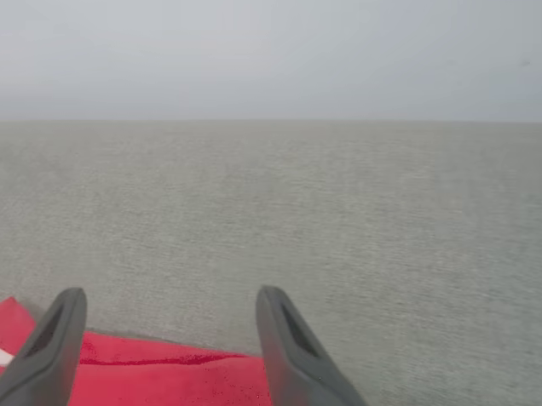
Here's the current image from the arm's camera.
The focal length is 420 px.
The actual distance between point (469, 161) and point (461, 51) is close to 20.5 cm.
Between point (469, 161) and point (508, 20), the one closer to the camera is point (469, 161).
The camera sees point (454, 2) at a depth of 46.2 cm.
